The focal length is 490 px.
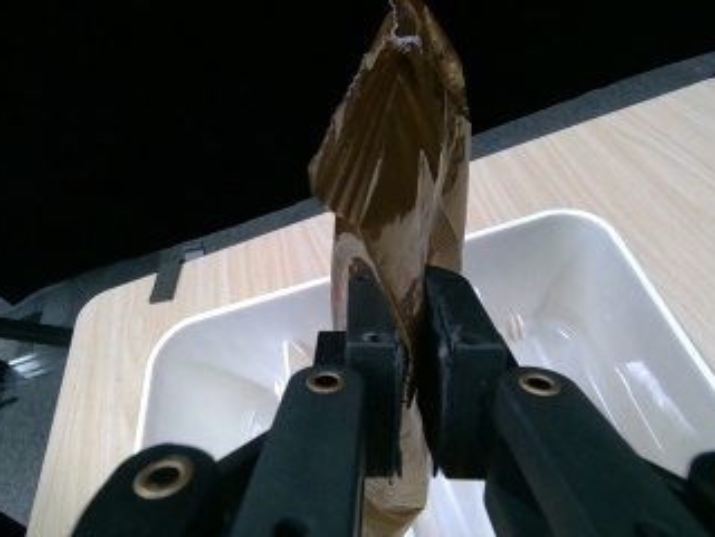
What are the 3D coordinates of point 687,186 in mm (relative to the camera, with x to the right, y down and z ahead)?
(233, -58, 343)

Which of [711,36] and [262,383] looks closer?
[262,383]

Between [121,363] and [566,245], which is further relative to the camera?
[121,363]

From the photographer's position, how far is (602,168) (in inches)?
14.70

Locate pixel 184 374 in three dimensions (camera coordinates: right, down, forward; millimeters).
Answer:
(-94, 57, 261)

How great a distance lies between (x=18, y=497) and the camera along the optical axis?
1098 millimetres

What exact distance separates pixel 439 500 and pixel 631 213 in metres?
0.236

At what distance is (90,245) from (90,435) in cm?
97.7

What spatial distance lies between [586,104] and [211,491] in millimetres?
1220

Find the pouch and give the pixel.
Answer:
(396, 177)

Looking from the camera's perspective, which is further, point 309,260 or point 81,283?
point 81,283

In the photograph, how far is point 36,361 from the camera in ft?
4.416

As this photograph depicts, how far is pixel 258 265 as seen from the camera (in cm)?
40.3

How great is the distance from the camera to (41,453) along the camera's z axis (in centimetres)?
115.6

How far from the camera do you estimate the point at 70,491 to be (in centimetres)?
31.8

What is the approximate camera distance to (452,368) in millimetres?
76

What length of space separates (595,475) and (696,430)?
17.8cm

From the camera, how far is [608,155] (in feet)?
1.248
